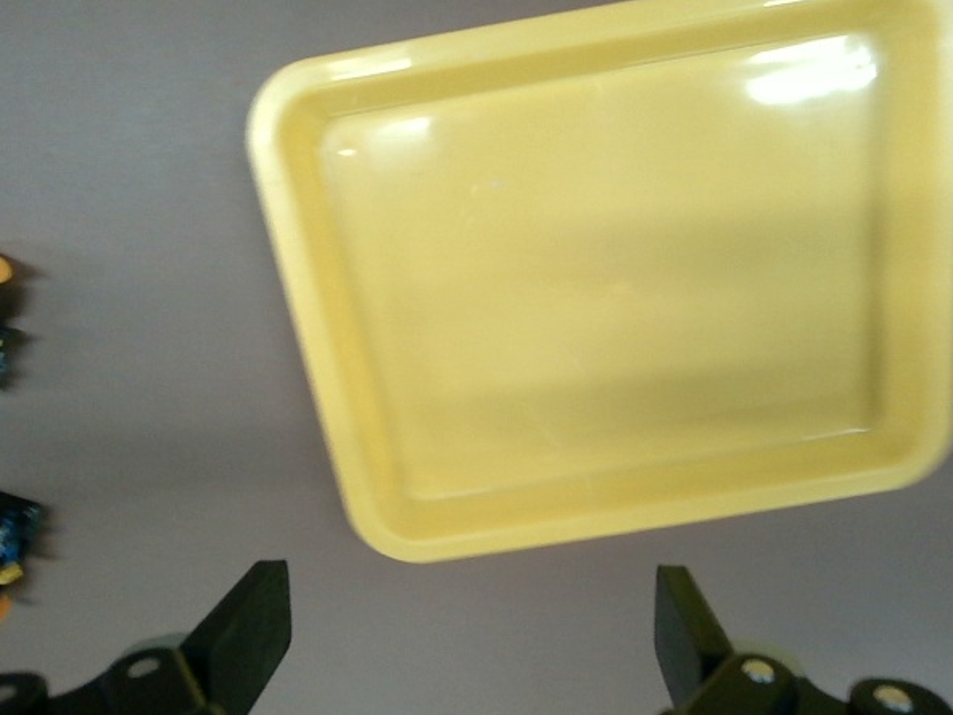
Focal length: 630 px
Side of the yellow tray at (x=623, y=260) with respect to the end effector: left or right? right
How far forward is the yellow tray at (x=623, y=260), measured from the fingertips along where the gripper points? approx. 7.2 inches
